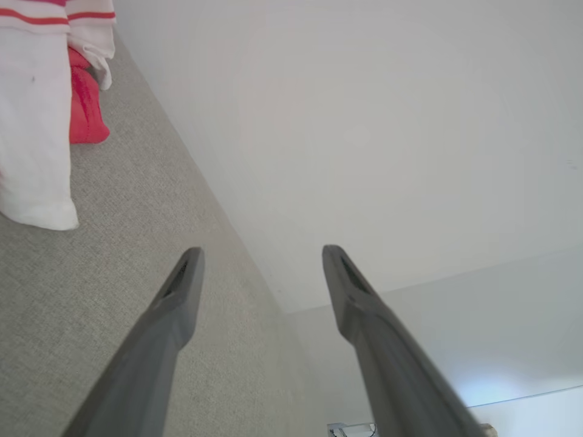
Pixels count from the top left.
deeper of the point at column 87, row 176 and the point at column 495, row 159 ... the point at column 495, row 159
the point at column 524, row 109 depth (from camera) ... 52.1 centimetres
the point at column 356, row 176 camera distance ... 62.3 centimetres
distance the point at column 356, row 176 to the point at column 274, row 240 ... 23.9 centimetres
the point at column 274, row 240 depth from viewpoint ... 71.2 centimetres
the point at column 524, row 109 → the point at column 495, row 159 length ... 9.8 centimetres
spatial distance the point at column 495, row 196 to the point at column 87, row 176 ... 71.2 centimetres
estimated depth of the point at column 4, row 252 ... 13.7 centimetres
